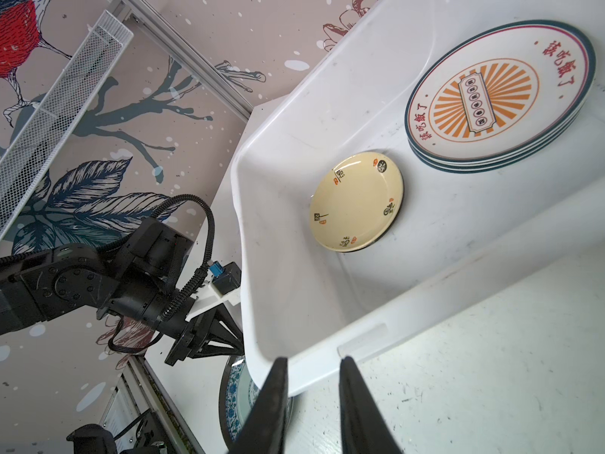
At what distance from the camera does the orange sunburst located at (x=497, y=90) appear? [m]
0.287 metres
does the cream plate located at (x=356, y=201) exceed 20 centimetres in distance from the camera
Yes
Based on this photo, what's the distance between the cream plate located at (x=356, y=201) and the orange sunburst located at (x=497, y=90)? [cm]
20.8 centimetres
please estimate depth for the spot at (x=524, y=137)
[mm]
247 millimetres
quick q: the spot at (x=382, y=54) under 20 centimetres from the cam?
No
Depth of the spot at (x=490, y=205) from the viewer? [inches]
10.6 inches
